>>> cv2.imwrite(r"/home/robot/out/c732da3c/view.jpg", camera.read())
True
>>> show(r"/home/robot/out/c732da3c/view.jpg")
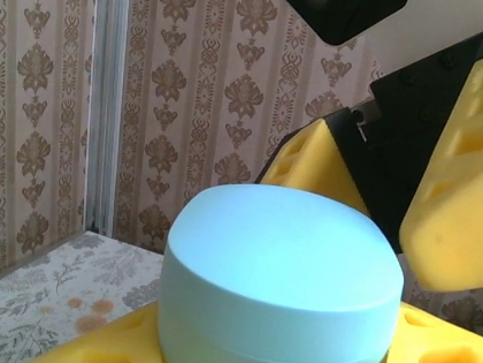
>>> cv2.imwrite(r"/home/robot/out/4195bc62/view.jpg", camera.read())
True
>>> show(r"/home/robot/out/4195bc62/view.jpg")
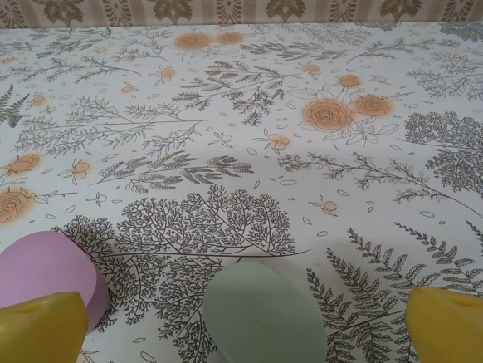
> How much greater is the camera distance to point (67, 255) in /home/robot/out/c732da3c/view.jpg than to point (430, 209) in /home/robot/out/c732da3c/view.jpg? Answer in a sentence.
Subtracting the depth of point (430, 209) in /home/robot/out/c732da3c/view.jpg from that of point (67, 255) in /home/robot/out/c732da3c/view.jpg gives 0.67m.
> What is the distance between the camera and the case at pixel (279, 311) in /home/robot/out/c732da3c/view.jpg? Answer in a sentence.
The estimated depth of the case at pixel (279, 311) in /home/robot/out/c732da3c/view.jpg from the camera is 0.06m.
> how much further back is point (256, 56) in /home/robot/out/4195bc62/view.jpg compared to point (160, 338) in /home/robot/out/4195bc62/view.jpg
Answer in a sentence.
Point (256, 56) in /home/robot/out/4195bc62/view.jpg is more remote from the camera than point (160, 338) in /home/robot/out/4195bc62/view.jpg by 0.17m.
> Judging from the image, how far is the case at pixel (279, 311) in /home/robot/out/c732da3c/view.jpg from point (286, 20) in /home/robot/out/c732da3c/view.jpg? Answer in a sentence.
Going straight from the case at pixel (279, 311) in /home/robot/out/c732da3c/view.jpg to point (286, 20) in /home/robot/out/c732da3c/view.jpg covers 0.69m.
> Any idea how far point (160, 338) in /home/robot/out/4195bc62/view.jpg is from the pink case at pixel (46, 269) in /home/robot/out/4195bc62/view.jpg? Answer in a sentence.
distance from point (160, 338) in /home/robot/out/4195bc62/view.jpg to the pink case at pixel (46, 269) in /home/robot/out/4195bc62/view.jpg is roughly 0.06m
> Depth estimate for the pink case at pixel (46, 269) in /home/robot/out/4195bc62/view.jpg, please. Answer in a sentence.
The camera sees the pink case at pixel (46, 269) in /home/robot/out/4195bc62/view.jpg at a depth of 0.16m.
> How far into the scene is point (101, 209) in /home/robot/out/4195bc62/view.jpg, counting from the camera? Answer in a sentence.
The estimated depth of point (101, 209) in /home/robot/out/4195bc62/view.jpg from the camera is 0.21m.
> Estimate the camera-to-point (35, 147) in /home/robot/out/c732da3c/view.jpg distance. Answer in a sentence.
The depth of point (35, 147) in /home/robot/out/c732da3c/view.jpg is 0.72m.
